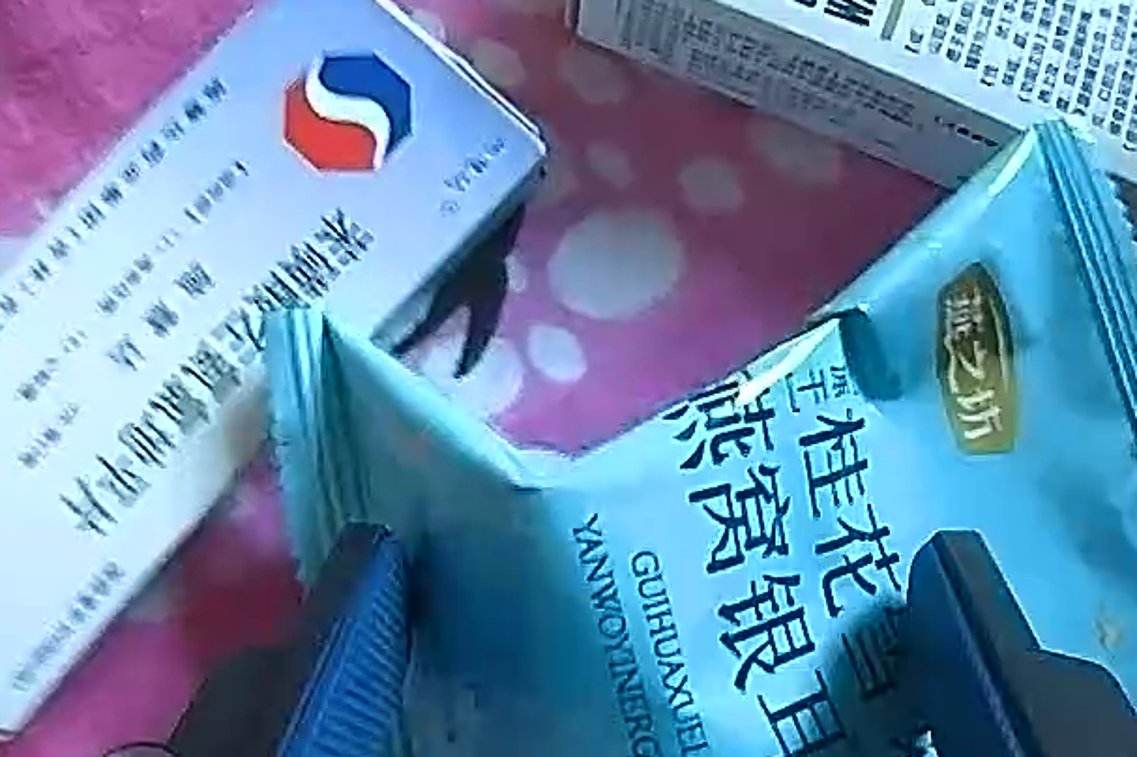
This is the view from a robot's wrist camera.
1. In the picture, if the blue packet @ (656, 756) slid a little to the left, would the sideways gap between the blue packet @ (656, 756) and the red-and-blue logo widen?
no
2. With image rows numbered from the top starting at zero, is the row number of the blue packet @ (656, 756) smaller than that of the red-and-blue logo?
no
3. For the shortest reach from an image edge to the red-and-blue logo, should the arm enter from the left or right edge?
left
